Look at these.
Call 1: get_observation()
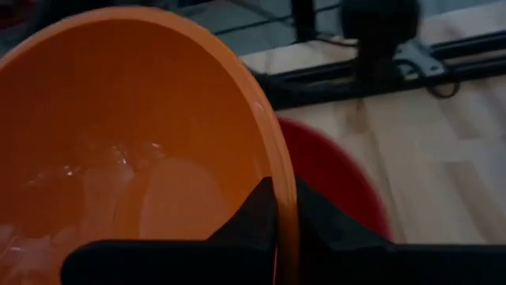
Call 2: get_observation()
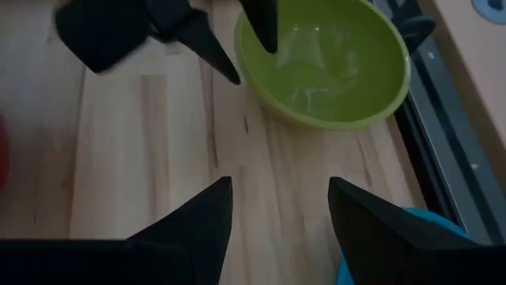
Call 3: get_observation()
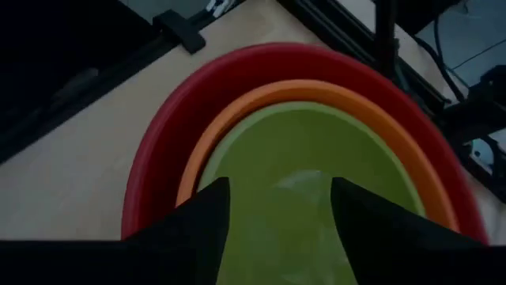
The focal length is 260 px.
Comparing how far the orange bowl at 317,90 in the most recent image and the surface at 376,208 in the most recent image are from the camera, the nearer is the surface at 376,208 in the most recent image.
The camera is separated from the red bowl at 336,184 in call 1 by 226 mm.
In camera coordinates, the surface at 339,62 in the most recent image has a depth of 211 mm.
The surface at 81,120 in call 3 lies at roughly 228 mm from the camera.
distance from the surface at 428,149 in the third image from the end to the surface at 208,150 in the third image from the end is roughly 282 mm
